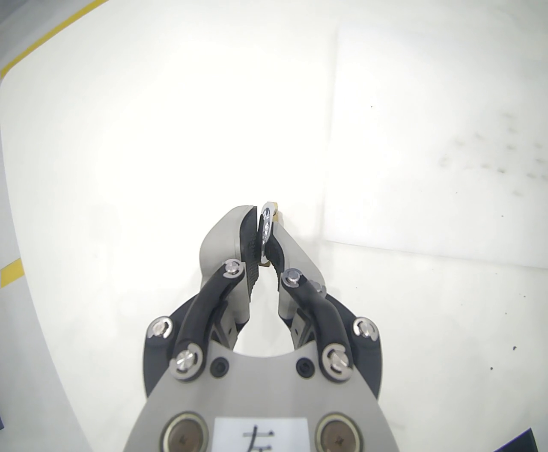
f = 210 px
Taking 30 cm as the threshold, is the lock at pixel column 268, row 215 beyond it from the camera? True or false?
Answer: false
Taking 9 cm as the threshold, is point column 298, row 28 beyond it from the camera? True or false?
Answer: true
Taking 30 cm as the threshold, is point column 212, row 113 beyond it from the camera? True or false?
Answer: false
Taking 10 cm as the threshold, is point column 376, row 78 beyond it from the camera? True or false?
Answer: true
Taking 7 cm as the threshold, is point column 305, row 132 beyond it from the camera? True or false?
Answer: true
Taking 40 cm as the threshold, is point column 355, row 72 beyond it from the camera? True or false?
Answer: false
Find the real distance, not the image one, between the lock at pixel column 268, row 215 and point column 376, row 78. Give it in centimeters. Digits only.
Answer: 16.3
